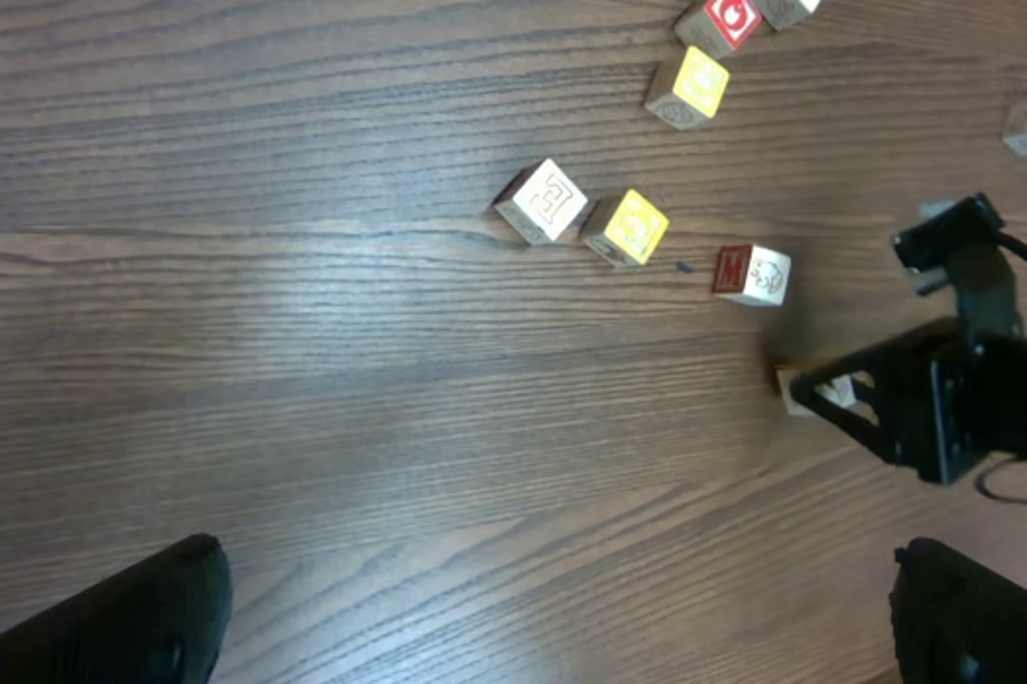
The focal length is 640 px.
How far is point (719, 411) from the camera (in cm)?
40.6
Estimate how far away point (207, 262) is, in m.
0.284
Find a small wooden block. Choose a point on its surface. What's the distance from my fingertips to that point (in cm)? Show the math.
Where the fingertips would meet: at (544, 571), depth ≈ 9.5 cm
Small wooden block: at (624, 227), depth ≈ 33.5 cm
Ahead = object depth − fingertip depth = 33.5 − 9.5 = 24.0 cm
Right of the fingertips ≈ 3.9 cm
Down from the fingertips ≈ -9.6 cm
Distance = √(ahead² + right² + down²) = √(24.0² + 3.9² + (-9.6)²) = 26.1 cm
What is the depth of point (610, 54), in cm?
35.8
